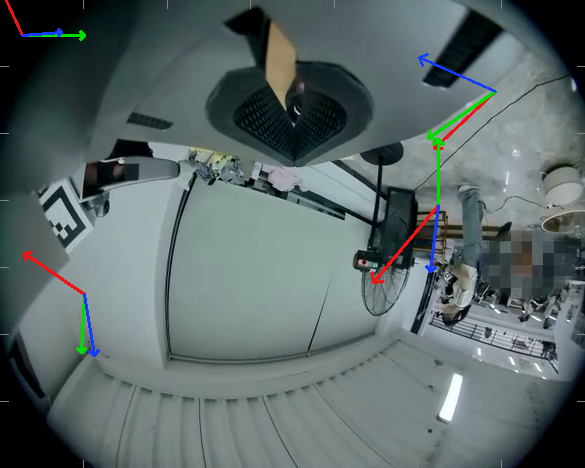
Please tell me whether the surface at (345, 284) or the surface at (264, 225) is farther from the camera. surface at (345, 284)
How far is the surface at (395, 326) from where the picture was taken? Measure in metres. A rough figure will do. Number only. 2.4
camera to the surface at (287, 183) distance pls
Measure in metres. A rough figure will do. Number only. 1.3
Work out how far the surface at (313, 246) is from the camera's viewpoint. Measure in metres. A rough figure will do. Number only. 1.5
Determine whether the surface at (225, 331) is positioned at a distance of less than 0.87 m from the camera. nope
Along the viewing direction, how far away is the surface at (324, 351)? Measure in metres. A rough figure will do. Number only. 1.7
